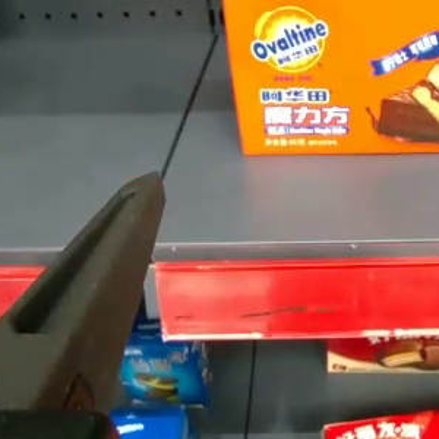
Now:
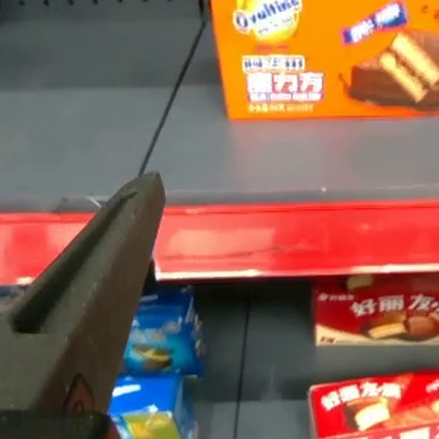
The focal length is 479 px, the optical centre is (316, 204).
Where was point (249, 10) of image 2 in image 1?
[268, 39]
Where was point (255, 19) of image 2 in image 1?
[275, 49]
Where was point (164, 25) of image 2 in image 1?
[173, 42]
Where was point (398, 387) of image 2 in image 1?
[417, 427]
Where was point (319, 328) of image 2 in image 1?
[331, 355]
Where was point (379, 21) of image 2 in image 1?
[414, 51]
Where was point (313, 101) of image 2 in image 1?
[338, 136]
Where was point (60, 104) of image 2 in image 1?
[60, 133]
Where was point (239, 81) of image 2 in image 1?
[256, 114]
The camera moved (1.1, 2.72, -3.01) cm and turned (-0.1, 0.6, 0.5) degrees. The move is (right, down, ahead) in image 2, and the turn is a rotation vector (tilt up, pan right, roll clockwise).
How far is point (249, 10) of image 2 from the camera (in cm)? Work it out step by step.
Match in image 1: (268, 39)
Lens distortion: small
With the camera's turn undone = (268, 39) rotated by (0.1, -0.6, -0.5) degrees = (261, 38)
Disparity in y = 38 - 10 = 28 px
Pixels from centre = 38 - 204 = -166 px
Depth = (focal length * move down - pixels from centre * move ahead) / disparity = (479 * 2.72 - (-166) * (-3.01)) / 28 = (1302.88 - 499.66) / 28 = 803.22 / 28 = 28.7 cm
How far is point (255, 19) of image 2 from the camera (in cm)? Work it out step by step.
Match in image 1: (275, 49)
Lens distortion: small
With the camera's turn undone = (275, 49) rotated by (0.1, -0.6, -0.5) degrees = (269, 48)
Disparity in y = 48 - 19 = 29 px
Pixels from centre = 48 - 204 = -156 px
Depth = (focal length * move down - pixels from centre * move ahead) / disparity = (479 * 2.72 - (-156) * (-3.01)) / 29 = (1302.88 - 469.56) / 29 = 833.32 / 29 = 28.7 cm
